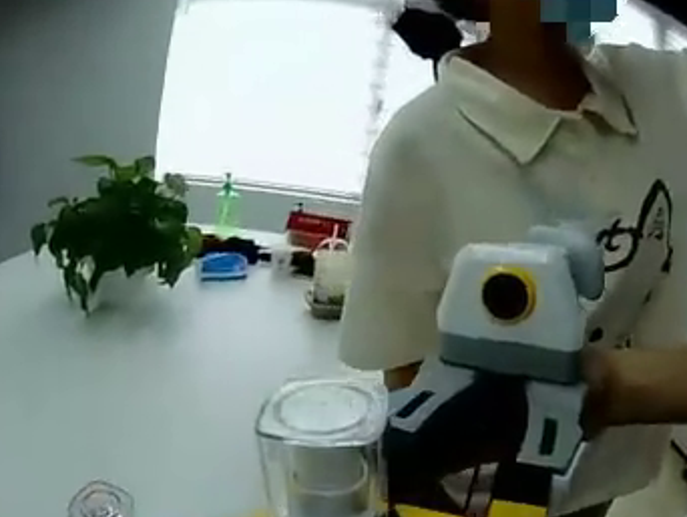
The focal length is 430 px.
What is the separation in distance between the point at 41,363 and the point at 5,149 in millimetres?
2615

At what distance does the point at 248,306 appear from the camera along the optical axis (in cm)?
100.4

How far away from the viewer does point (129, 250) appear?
2.570 feet

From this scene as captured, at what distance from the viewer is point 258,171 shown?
7.783 ft

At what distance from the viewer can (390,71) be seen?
7.291 feet

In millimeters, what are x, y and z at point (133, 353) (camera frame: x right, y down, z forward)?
(-385, 164, 697)

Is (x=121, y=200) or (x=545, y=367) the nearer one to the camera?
(x=545, y=367)

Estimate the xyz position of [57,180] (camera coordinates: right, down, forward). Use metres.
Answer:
(-1.828, -0.576, 2.270)

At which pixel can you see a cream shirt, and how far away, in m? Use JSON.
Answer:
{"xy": [517, 180], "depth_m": 0.351}

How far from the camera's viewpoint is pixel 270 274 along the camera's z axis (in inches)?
50.73

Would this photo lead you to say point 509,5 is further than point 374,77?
No

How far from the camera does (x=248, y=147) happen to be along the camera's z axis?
2338 millimetres

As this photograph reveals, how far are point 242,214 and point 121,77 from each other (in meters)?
1.17

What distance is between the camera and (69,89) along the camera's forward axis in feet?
7.05

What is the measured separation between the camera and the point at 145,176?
0.90 m

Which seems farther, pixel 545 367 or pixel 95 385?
pixel 95 385

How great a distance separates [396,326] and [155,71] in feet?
7.92

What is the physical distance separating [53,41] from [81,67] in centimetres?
36.9

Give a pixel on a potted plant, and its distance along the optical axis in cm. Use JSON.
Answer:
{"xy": [119, 224], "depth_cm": 77.3}

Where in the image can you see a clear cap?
[324, 457]
